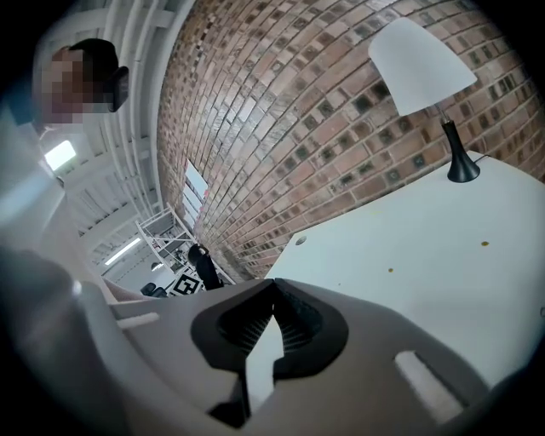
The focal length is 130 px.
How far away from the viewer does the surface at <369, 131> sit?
Roughly 29.9 cm.
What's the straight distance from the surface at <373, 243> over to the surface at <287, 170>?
Roughly 41.2 cm.
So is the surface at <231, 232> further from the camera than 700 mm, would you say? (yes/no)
Yes.
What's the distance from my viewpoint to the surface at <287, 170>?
Roughly 52.3 cm.
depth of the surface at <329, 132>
Roughly 36.5 cm.
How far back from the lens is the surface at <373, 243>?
Roughly 25.6 cm.
